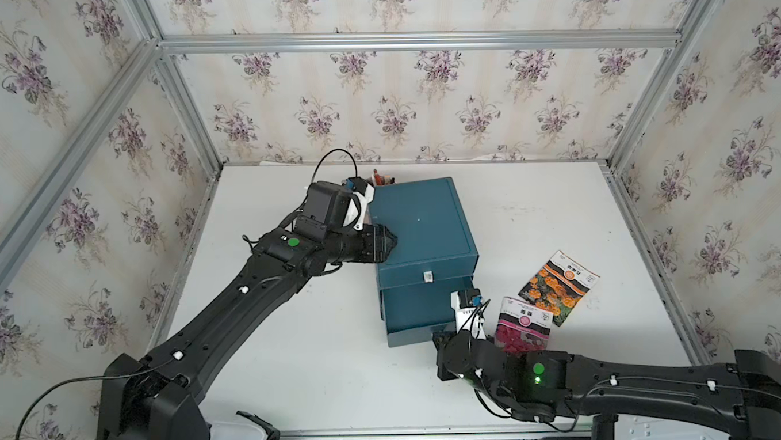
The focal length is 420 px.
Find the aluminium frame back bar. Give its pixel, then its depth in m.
(335, 38), 0.969 m
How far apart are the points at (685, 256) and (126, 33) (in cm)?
134.5
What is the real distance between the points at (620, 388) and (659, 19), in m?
0.848
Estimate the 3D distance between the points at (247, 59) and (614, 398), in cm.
99.4
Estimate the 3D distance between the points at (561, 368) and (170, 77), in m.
1.018
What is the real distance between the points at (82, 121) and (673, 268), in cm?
130.8
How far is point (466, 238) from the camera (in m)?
0.794
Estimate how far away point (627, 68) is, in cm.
104.8
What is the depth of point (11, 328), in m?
0.618
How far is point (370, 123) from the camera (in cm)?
116.3
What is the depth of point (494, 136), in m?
1.211
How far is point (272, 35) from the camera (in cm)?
96.6
